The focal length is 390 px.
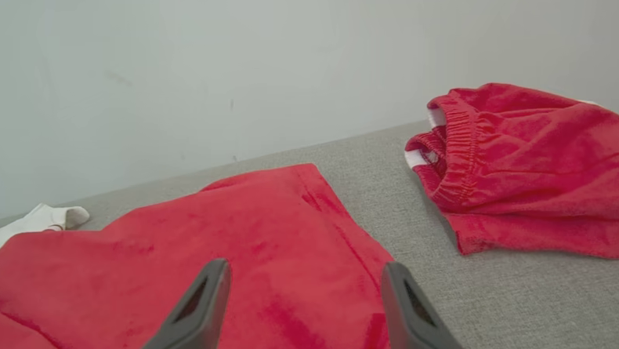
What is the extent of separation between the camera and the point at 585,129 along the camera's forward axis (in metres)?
0.238

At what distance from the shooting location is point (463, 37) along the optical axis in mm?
633

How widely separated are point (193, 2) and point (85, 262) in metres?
0.467

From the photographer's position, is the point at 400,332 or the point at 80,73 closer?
the point at 400,332

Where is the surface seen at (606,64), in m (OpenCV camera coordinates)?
(0.508, -0.187, 0.667)

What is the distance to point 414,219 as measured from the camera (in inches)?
10.57

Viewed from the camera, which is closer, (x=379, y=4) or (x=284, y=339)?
(x=284, y=339)

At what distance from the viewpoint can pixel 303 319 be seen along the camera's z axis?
0.181m

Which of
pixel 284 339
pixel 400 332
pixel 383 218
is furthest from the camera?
pixel 383 218

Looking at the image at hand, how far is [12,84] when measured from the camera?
63.9 centimetres

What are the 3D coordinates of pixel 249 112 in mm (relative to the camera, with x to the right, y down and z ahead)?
(-102, -105, 679)

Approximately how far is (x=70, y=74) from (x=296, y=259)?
598 millimetres

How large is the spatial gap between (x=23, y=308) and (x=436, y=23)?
62.7cm

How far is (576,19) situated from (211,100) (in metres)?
0.599

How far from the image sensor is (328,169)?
36.7 centimetres

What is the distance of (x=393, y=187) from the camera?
311 mm

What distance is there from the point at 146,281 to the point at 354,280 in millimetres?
128

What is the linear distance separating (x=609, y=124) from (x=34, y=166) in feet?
2.751

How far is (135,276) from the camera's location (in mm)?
238

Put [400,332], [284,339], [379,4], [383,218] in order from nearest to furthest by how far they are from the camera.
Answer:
[400,332], [284,339], [383,218], [379,4]

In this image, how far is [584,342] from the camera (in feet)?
0.565

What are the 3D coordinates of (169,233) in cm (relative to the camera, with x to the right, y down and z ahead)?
(-9.6, 4.0, 26.3)
